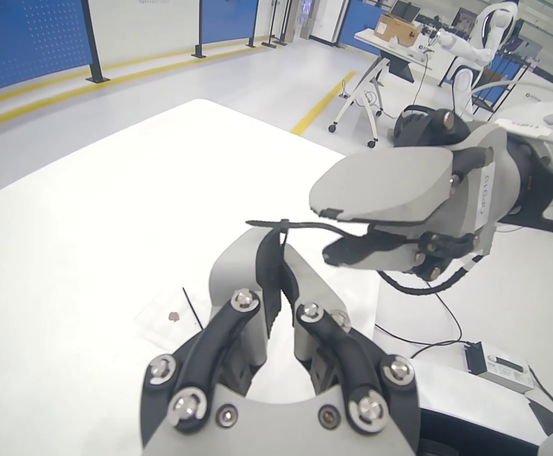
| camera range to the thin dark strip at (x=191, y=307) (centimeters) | 30 |
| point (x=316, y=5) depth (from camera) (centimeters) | 469 |
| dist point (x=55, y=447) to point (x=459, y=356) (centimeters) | 137 |
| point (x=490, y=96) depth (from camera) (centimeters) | 337 |
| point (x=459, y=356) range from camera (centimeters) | 102 |
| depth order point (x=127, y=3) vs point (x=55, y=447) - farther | point (x=127, y=3) |
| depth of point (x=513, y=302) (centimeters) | 142 |
